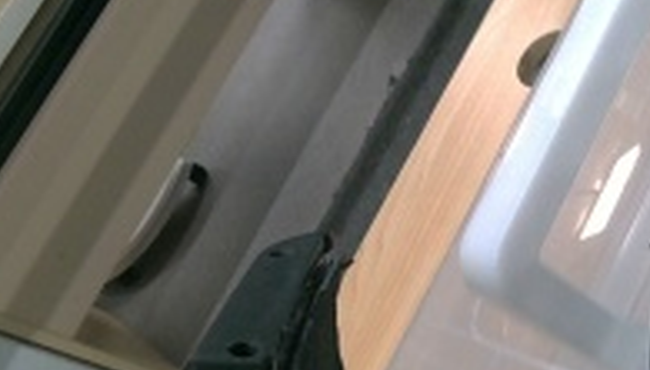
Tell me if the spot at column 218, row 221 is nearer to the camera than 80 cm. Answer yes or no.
No
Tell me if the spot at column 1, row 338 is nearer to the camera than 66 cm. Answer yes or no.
No
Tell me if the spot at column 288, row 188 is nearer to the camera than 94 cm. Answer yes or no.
No
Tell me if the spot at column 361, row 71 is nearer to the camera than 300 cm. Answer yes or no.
Yes
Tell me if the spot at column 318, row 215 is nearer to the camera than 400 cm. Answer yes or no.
Yes
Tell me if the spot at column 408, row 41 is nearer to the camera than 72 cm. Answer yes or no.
No
